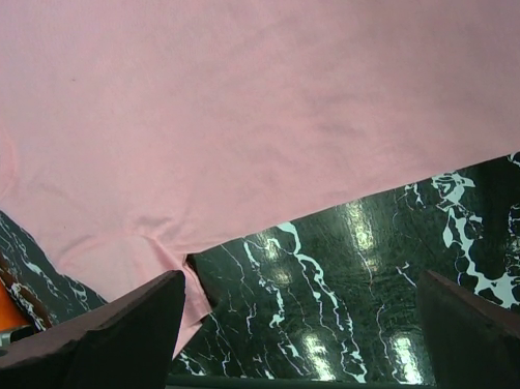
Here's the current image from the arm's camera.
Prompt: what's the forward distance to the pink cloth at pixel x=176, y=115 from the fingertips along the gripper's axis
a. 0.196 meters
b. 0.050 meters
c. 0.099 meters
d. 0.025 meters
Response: a

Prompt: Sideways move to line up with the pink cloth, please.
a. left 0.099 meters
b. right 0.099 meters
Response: a

